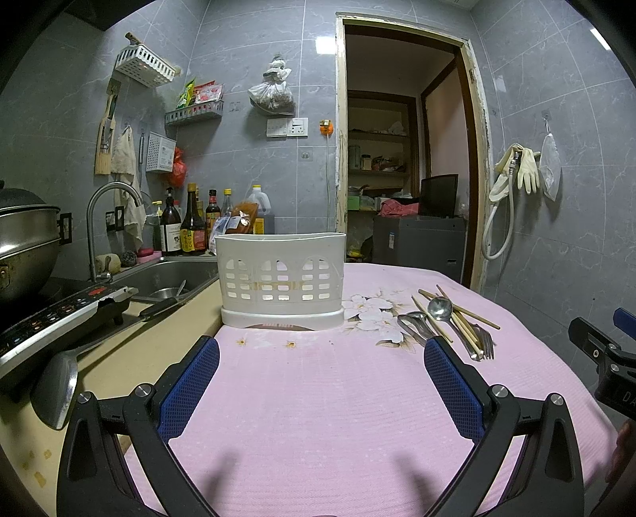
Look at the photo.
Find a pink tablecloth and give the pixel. <318, 398>
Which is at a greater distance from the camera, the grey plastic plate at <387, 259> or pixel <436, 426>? I can't see the grey plastic plate here.
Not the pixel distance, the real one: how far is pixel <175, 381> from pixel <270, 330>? 263 millimetres
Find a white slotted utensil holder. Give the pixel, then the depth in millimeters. <281, 275>, 319 millimetres
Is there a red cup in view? no
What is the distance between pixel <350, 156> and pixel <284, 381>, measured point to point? 2240 millimetres
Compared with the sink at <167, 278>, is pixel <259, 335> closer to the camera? yes
